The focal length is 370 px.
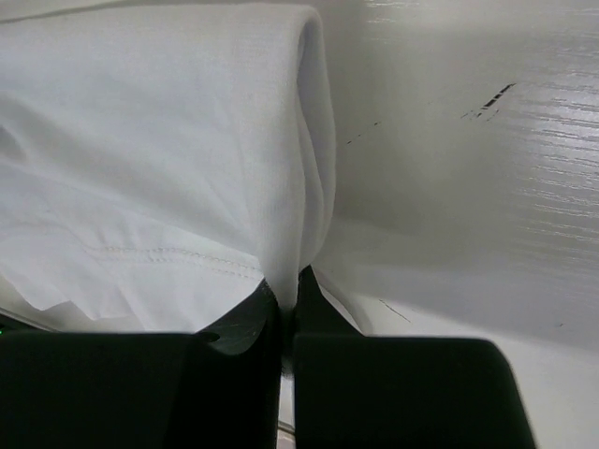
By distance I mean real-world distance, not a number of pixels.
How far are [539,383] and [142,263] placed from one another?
188mm

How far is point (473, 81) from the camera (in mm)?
80

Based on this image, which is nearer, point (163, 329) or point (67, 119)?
point (67, 119)

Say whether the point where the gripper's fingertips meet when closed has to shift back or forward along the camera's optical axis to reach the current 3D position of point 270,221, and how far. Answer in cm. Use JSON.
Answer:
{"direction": "back", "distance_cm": 4.3}

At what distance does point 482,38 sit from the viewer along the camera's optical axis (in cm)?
7.4

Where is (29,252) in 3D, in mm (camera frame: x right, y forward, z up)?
(-175, 229, -19)

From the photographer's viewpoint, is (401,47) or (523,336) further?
(523,336)

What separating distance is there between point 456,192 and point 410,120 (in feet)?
0.08

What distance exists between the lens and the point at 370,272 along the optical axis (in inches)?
5.53

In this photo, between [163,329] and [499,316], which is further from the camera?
[163,329]

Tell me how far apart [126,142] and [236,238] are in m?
0.05

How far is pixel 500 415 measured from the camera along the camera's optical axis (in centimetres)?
3.0

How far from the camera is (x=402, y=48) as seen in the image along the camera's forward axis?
3.18 inches

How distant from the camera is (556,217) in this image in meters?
0.10

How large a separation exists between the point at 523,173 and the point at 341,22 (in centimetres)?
5.7

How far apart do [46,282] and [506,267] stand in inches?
10.84

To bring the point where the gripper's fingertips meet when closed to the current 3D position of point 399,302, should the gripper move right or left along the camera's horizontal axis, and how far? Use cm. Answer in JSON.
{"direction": "right", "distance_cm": 4.2}

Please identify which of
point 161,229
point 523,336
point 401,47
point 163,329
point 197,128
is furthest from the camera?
point 163,329

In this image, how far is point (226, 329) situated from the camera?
8.1 centimetres

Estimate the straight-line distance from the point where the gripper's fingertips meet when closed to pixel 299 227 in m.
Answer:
0.04

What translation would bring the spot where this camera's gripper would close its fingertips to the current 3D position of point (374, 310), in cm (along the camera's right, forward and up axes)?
(3.4, 0.8, -1.9)

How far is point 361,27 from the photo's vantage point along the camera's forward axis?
0.08 metres

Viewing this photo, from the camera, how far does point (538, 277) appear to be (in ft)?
0.37

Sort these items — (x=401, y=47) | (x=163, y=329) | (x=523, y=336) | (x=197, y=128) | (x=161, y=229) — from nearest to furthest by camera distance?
(x=401, y=47) < (x=197, y=128) < (x=523, y=336) < (x=161, y=229) < (x=163, y=329)

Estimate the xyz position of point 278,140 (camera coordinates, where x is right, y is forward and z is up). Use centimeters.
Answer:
(-0.7, 9.2, 2.0)

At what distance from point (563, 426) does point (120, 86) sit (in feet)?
0.75

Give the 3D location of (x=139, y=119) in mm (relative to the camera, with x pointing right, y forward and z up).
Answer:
(-55, 119, 34)
